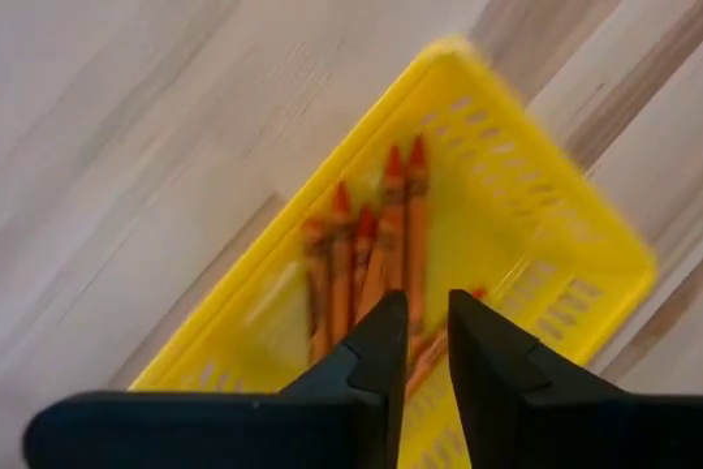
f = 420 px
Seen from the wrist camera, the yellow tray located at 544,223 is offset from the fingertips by 5.1 cm to the right.
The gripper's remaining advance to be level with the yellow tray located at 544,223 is 6.5 cm.
